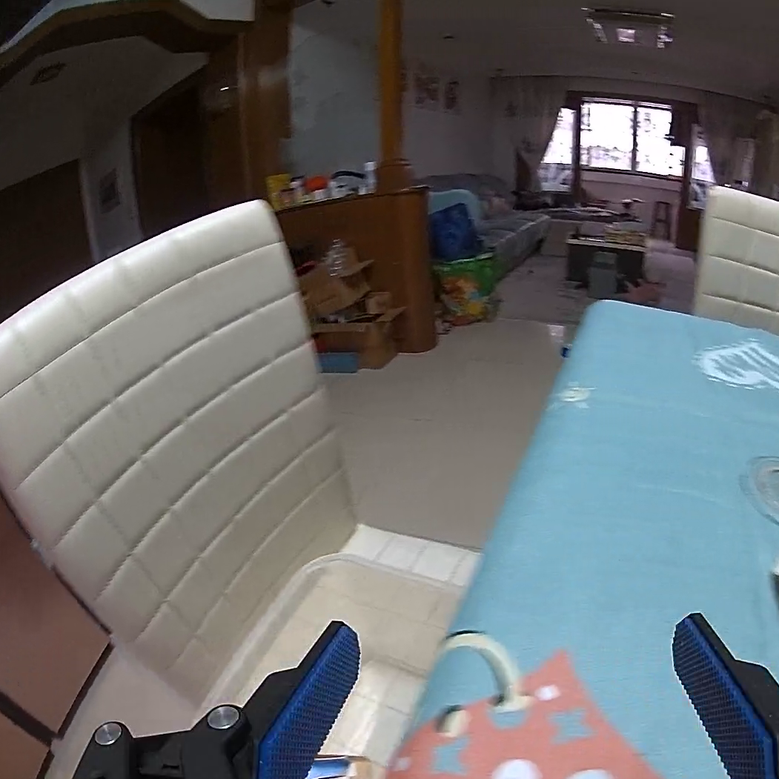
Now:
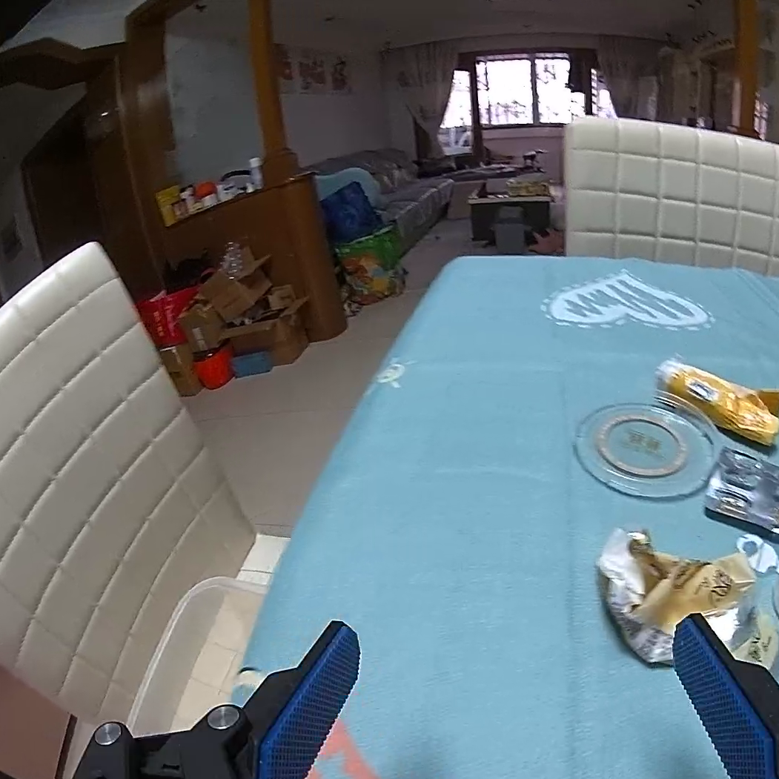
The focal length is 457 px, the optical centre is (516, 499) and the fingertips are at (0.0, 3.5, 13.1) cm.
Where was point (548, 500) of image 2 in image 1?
[729, 522]
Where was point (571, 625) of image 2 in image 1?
[759, 618]
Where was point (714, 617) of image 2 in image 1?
out of view
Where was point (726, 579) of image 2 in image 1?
out of view
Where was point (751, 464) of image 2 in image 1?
out of view
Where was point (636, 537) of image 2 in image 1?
out of view
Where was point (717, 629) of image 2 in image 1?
out of view
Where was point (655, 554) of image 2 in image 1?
out of view
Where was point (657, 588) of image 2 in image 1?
out of view
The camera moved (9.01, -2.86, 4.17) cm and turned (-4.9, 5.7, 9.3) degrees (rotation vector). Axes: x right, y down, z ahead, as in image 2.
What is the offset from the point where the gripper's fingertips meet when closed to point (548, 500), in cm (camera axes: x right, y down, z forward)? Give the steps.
Same point in image 1: (729, 522)
Lens distortion: too large to triangulate
Depth by eye ≈ 23.5 cm
Right of the camera = (x - centre x) × depth / focal length = (548 - 516) × 23.5 / 457 = 1.6 cm
Down from the camera = (y - centre y) × depth / focal length = (500 - 499) × 23.5 / 457 = 0.1 cm
Offset = (right, down, depth) - fingertips = (1.6, 0.1, 23.5) - (0.0, 3.5, 13.1) = (1.6, -3.4, 10.4) cm
Would closing now pinch that exact spot? no
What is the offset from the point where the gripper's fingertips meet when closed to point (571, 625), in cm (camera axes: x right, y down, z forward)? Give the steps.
Same point in image 1: (759, 618)
Lens distortion: too large to triangulate
Depth by eye ≈ 18.6 cm
Right of the camera ≈ 2.3 cm
Down from the camera ≈ 5.3 cm
Offset = (right, down, depth) - fingertips = (2.3, 5.3, 18.6) - (0.0, 3.5, 13.1) = (2.3, 1.8, 5.5) cm
Would closing now pinch that exact spot? no
